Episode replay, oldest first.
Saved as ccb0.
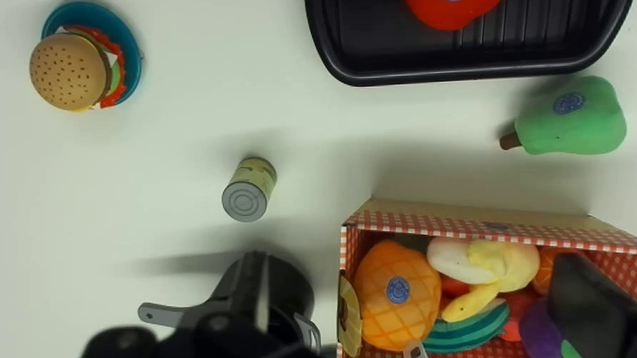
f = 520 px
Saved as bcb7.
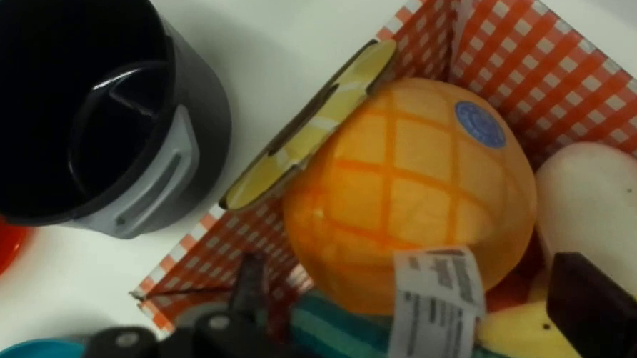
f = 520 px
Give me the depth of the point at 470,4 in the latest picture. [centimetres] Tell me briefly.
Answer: Somewhere near 21.0 centimetres.
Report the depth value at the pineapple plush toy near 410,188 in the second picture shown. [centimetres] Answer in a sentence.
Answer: The depth is 14.7 centimetres.
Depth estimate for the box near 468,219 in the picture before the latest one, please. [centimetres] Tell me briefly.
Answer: Somewhere near 48.4 centimetres.
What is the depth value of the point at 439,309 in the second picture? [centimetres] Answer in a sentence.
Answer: That's 11.0 centimetres.
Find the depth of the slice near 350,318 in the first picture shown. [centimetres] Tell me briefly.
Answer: Estimated at 46.1 centimetres.
